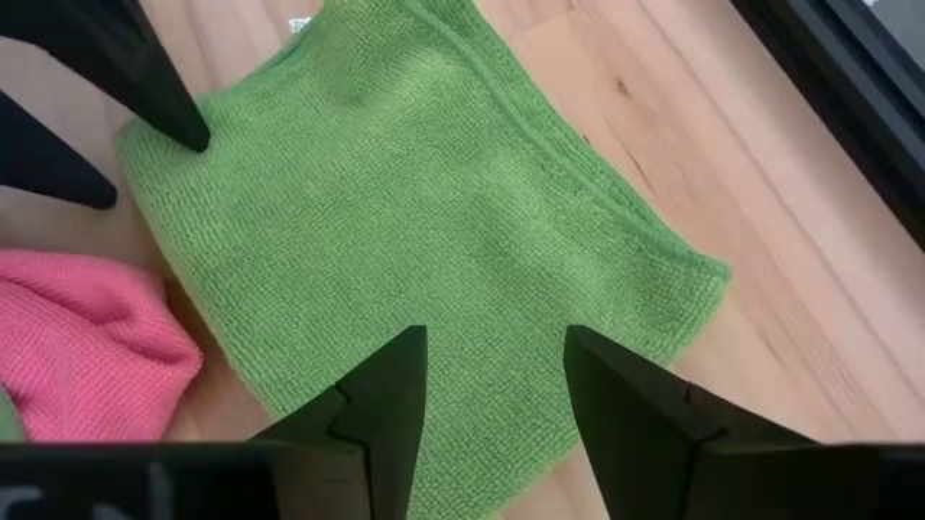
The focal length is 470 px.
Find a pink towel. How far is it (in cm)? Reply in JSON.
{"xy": [101, 358], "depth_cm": 15.4}
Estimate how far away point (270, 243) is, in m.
0.182
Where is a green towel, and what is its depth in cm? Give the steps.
Pixel: (396, 201)
Edges: (252, 385), (546, 102)
Size in pixels = √((546 - 252)² + (385 - 102)²) = 408 px
Actual size ≈ 16.1 cm
Depth = focal length · actual size / size in pixels = 470 · 16.1 / 408 = 18.5 cm
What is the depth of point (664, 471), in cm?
6.6
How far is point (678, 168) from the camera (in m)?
0.192
